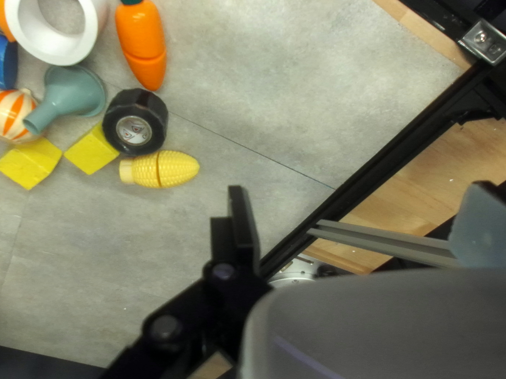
**I'd like to know the width of the black tape roll.**
Approx. 5.4 centimeters.

**How far does the black tape roll lie from the point of view of this shot?**
Approx. 32.2 centimeters.

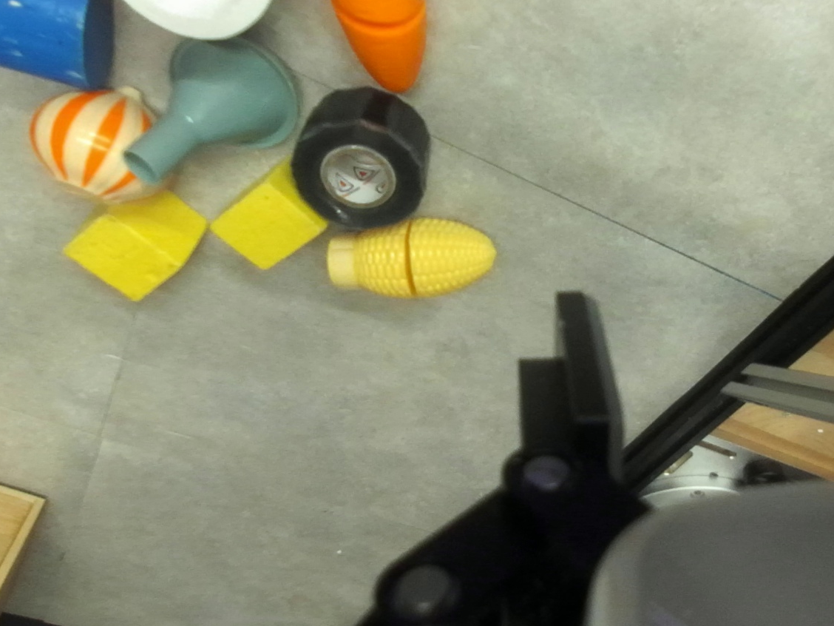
**I'd like to know the width of the toy corn.**
Approx. 3.6 centimeters.

**How far does the toy corn lie from the point of view of this shot?**
Approx. 36.2 centimeters.

